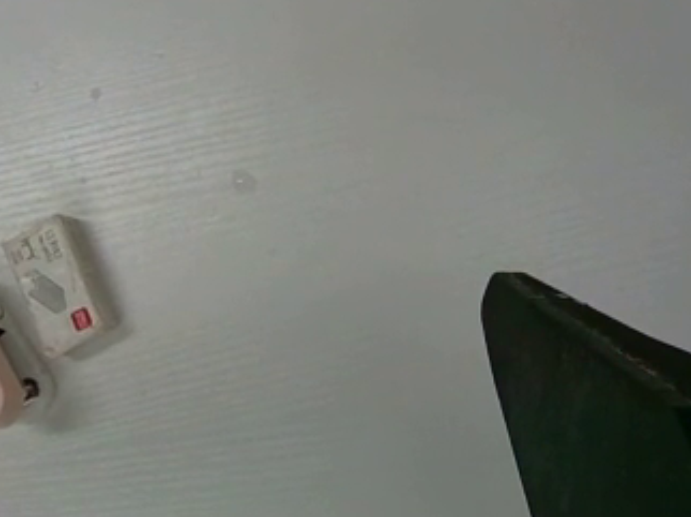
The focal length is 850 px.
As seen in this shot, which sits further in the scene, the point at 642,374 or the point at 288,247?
the point at 288,247

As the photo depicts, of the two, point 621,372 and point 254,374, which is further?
point 254,374

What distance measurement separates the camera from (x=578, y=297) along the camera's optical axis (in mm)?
346

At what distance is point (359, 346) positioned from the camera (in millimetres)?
353

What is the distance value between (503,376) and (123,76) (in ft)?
0.90

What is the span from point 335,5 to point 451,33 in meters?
0.05

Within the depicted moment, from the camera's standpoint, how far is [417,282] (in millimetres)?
352

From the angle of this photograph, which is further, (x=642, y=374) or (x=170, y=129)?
(x=170, y=129)

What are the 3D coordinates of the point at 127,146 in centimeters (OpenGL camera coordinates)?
(-9.7, 4.9, -36.6)

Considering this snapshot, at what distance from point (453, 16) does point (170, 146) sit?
0.437 ft

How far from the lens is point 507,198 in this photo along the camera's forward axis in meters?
0.35

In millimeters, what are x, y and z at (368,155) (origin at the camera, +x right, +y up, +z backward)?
(9, 43, -356)

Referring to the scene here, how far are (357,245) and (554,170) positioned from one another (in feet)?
0.28

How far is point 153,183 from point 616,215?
0.624 feet

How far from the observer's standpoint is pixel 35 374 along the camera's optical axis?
1.180 feet

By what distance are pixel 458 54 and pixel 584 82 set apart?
0.05m

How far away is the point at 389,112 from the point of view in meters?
0.35

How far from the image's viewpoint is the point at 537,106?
0.35m

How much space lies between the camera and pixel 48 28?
1.217ft

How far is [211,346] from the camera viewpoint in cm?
35.9

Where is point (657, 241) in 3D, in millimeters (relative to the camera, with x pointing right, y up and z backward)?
(119, 8, -344)
